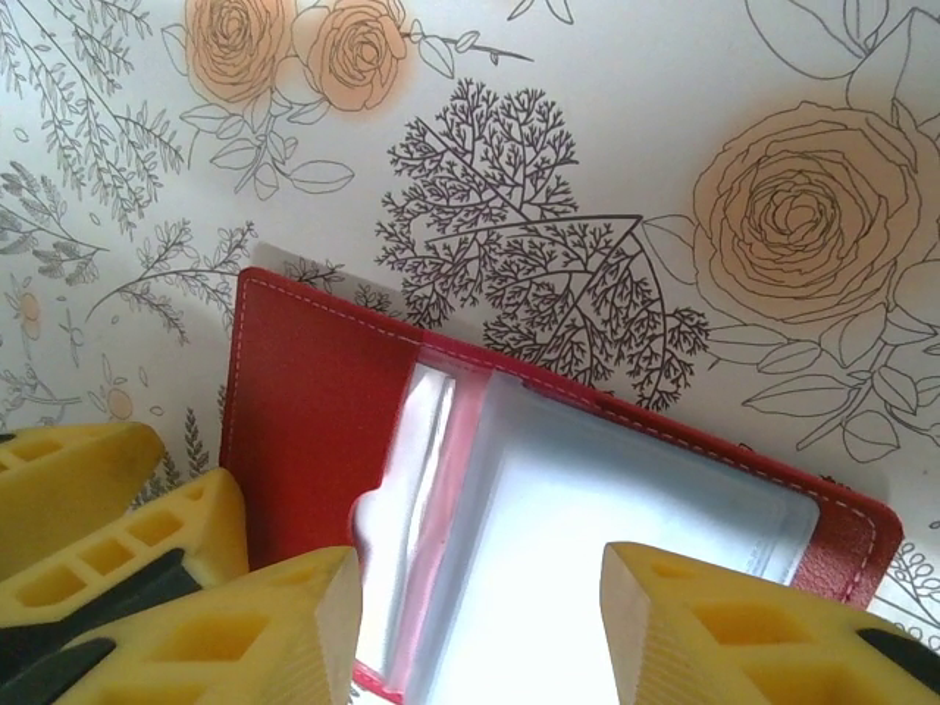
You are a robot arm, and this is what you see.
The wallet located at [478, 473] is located 0.041m from the end effector's fingertips.
